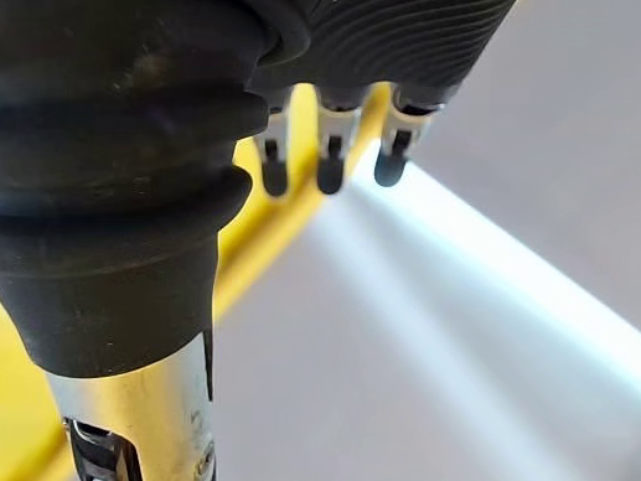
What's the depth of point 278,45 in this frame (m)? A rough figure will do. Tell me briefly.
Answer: In camera coordinates, point 278,45 has a depth of 0.06 metres.
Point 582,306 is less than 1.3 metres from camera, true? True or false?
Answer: True
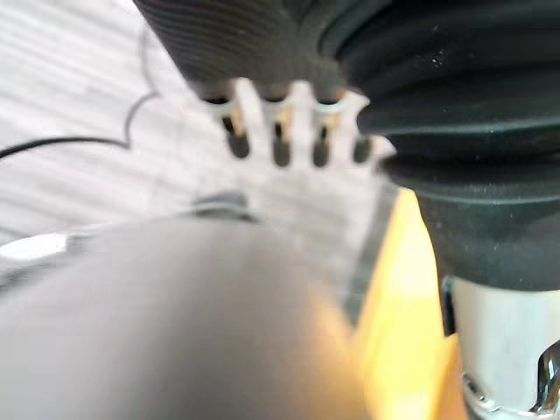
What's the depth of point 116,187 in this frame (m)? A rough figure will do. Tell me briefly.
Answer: In camera coordinates, point 116,187 has a depth of 0.52 metres.
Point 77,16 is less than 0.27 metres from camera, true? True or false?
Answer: False
